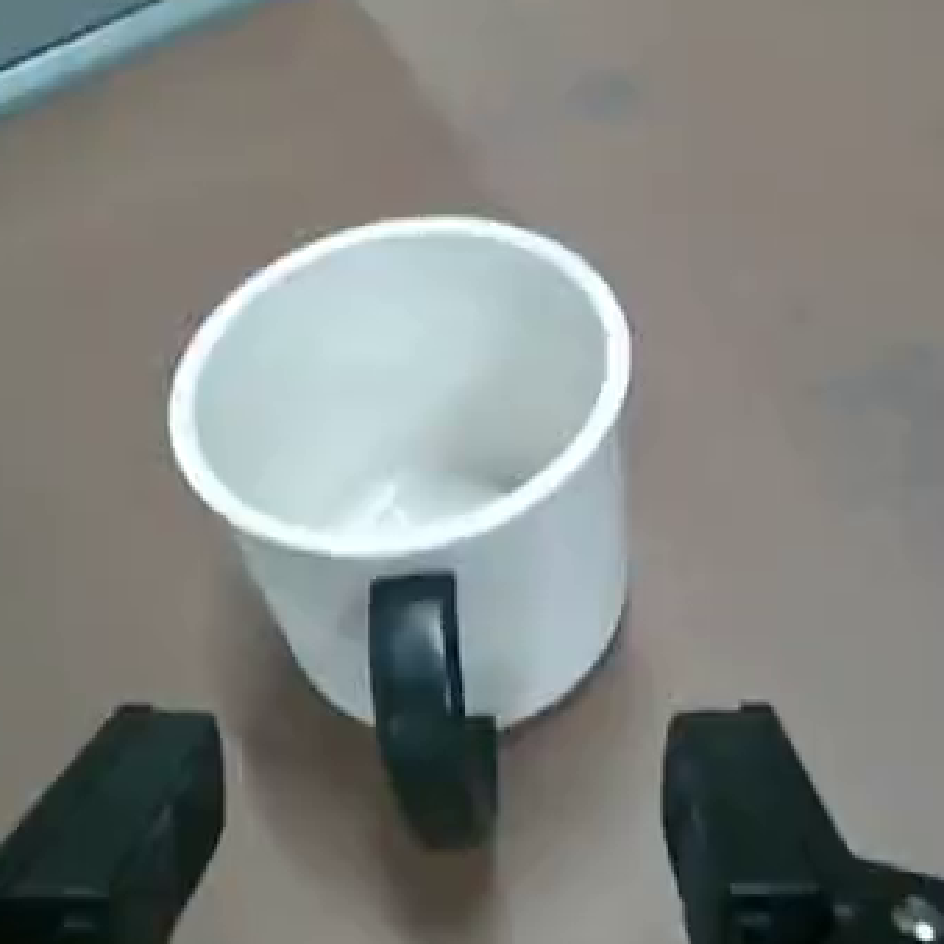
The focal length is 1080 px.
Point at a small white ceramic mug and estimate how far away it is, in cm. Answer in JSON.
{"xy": [394, 410], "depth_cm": 28.3}
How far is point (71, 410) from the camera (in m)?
0.34
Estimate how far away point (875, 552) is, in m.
0.28
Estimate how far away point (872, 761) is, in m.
0.24
